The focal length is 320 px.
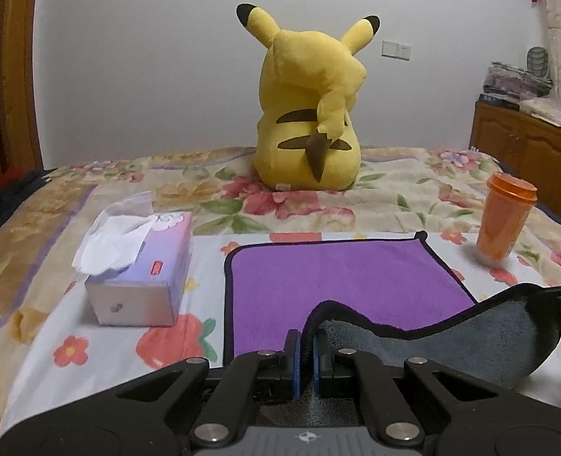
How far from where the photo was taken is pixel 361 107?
1.619m

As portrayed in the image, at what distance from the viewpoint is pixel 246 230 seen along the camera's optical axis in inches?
20.80

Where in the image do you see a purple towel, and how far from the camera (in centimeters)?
[341,279], 37.3 centimeters

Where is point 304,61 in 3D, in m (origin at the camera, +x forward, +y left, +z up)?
(0.560, -0.038, 0.320)

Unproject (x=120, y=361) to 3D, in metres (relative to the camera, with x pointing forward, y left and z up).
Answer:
(0.253, 0.151, -0.118)

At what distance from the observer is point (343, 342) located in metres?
0.151

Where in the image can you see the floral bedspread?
(28, 265)

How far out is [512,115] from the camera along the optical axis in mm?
1339

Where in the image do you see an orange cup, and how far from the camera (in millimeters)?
(506, 222), 377 millimeters

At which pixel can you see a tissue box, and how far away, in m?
[141, 274], 0.282 m

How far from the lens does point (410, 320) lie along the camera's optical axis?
30.8 cm

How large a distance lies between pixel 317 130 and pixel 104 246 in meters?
0.447

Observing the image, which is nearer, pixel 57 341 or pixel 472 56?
pixel 57 341

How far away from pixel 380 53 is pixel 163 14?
112.3cm

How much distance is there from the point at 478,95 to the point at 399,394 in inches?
83.76

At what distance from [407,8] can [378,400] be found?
6.253 ft

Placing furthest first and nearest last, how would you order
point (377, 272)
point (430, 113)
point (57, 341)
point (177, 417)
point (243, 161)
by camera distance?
point (430, 113) → point (243, 161) → point (377, 272) → point (57, 341) → point (177, 417)

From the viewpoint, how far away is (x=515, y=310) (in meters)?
0.208

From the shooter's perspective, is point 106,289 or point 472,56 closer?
point 106,289

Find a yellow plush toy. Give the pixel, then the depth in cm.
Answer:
(311,109), 63.0 cm

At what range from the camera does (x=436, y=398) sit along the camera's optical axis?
0.209 ft

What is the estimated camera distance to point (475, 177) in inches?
34.34
